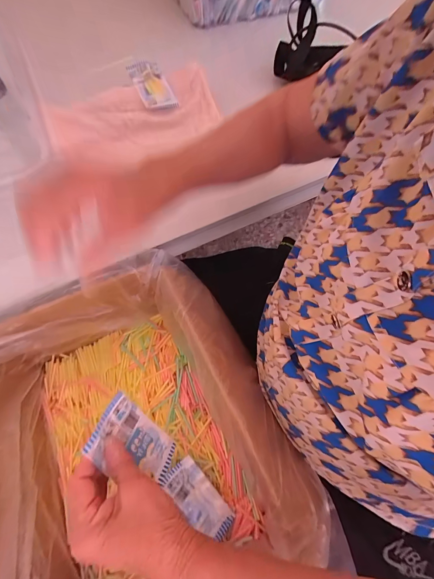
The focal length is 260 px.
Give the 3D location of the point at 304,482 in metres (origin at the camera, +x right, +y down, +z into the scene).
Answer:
(0.096, 0.211, 0.289)

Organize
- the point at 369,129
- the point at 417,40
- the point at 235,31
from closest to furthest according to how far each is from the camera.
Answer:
the point at 417,40
the point at 369,129
the point at 235,31

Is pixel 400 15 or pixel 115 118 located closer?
pixel 400 15

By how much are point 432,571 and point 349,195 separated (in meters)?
0.405

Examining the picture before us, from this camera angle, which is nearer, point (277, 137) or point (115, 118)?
point (277, 137)

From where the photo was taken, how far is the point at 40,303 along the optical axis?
1.087 ft

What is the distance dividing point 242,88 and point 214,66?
110 millimetres

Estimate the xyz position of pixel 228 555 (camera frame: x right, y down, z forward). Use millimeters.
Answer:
(9, 204, 203)

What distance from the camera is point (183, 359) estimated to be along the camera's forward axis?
45.5cm

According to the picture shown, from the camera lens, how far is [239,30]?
0.692m

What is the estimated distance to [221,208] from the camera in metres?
0.385

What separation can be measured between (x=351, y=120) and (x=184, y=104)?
1.239 feet

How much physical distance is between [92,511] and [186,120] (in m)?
0.579

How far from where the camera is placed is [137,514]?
0.210m

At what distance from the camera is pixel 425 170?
15.3 centimetres

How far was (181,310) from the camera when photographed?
339mm

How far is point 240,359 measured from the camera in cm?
37.9

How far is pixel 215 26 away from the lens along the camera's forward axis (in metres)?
0.670

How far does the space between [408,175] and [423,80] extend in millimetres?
68

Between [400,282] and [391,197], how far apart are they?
2.64 inches

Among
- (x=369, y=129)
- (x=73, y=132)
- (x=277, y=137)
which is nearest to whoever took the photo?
(x=369, y=129)

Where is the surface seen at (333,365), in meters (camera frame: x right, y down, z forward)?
(0.113, 0.073, 0.255)

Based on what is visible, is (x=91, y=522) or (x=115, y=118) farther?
(x=115, y=118)
